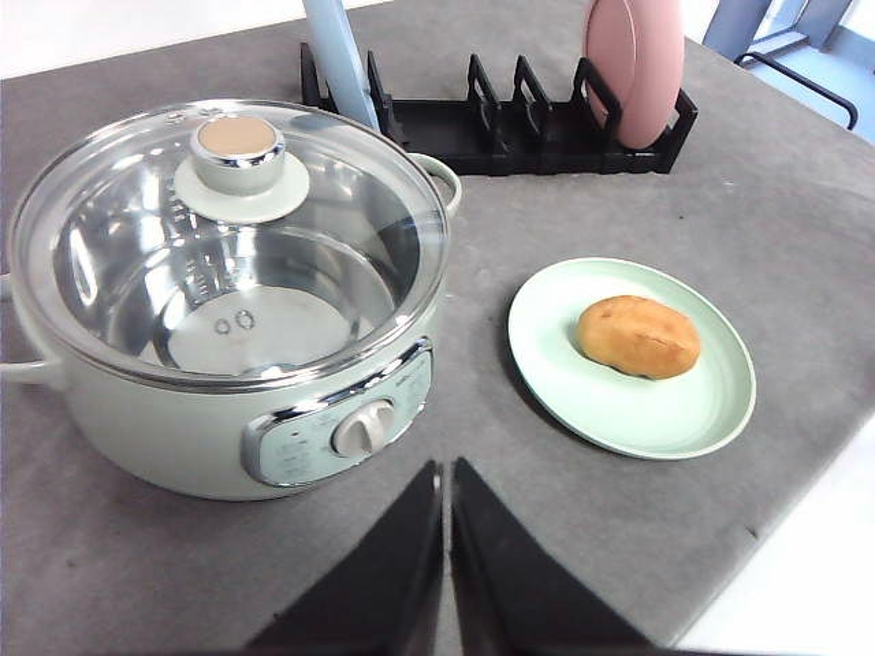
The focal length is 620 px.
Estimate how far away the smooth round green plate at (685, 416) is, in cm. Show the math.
Real span: about 20.4 cm
Edge pixels: (511, 304), (750, 413)
Apparent span = sqrt((750 - 511)^2 + (413 - 304)^2) = 263 px
Distance from the camera = focal length * real span / apparent span = 620 * 20.4 / 263 = 48.1 cm
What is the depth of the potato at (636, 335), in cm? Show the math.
Real span: about 9.5 cm
Edge pixels: (578, 321), (699, 351)
Apparent span = sqrt((699 - 578)^2 + (351 - 321)^2) = 125 px
Distance from the camera = focal length * real span / apparent span = 620 * 9.5 / 125 = 47.1 cm
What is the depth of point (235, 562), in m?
0.378
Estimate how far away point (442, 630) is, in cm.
37.0
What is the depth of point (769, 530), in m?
0.444
